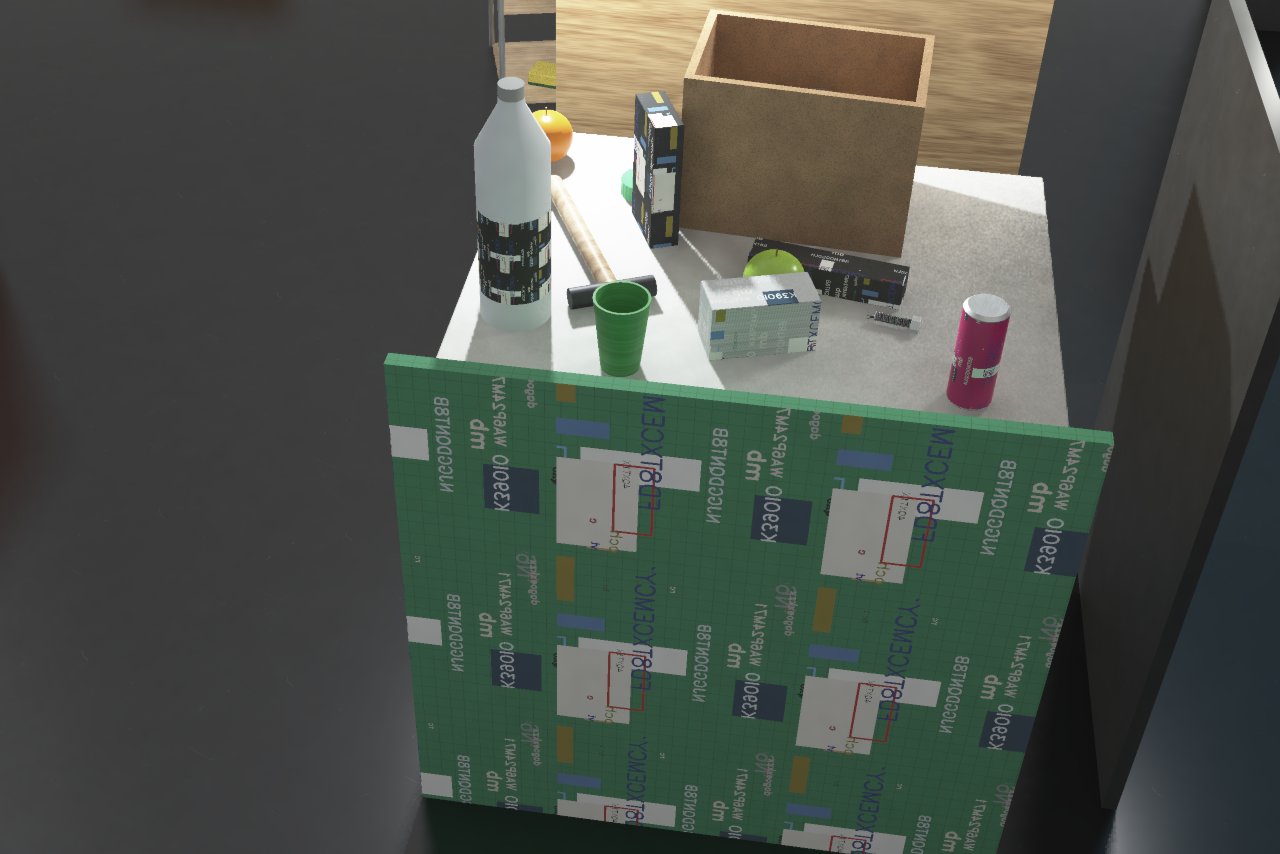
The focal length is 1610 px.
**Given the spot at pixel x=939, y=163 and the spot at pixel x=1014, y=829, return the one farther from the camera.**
spot at pixel x=939, y=163

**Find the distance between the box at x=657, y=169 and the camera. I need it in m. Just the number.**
2.0

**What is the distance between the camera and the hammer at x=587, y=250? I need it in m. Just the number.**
2.1

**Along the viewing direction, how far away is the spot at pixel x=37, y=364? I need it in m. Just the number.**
2.9

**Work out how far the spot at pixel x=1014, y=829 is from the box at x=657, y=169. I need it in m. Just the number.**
1.0

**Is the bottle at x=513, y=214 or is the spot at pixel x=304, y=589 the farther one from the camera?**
spot at pixel x=304, y=589

